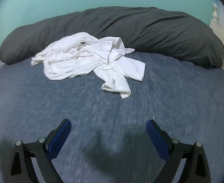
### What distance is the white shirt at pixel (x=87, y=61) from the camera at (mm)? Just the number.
326

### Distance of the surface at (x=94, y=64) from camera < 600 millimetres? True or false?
true

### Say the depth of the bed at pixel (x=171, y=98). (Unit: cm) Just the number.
23.3

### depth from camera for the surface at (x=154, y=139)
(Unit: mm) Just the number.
88

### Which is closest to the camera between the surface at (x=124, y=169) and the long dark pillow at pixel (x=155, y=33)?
surface at (x=124, y=169)

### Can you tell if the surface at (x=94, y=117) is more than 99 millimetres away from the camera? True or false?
true

